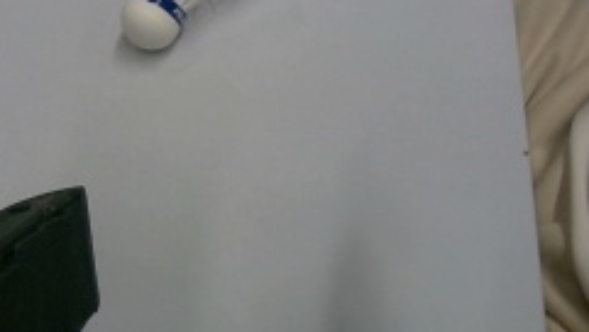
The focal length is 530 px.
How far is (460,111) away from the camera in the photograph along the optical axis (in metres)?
0.244

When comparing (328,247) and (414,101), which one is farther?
(414,101)

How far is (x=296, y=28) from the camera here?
0.872ft

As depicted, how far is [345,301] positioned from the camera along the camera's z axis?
19.7 centimetres

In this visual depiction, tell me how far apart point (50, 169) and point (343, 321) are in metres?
0.134

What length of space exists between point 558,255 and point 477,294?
85 mm

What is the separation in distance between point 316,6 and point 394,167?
0.326 ft

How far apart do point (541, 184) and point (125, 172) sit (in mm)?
212

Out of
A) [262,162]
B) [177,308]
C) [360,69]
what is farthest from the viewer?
[360,69]

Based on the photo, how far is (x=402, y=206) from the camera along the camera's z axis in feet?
0.715

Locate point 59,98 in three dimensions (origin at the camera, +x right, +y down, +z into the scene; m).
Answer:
(-0.104, -0.030, 0.239)

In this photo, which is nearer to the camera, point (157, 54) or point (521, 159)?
point (521, 159)

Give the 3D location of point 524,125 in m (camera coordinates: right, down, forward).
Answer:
(0.105, -0.018, 0.241)

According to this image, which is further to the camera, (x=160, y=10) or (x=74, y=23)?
(x=74, y=23)

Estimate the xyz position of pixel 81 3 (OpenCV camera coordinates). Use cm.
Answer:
(-10.6, -8.1, 26.9)

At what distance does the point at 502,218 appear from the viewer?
217mm

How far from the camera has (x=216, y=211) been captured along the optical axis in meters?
0.214

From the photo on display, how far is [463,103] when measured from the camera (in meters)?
0.246

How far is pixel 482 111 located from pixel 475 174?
3.5cm

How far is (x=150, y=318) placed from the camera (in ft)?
0.629

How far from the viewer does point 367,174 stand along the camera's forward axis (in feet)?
0.738

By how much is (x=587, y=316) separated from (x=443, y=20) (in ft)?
0.524

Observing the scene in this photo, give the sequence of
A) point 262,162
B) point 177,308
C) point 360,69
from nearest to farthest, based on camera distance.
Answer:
1. point 177,308
2. point 262,162
3. point 360,69
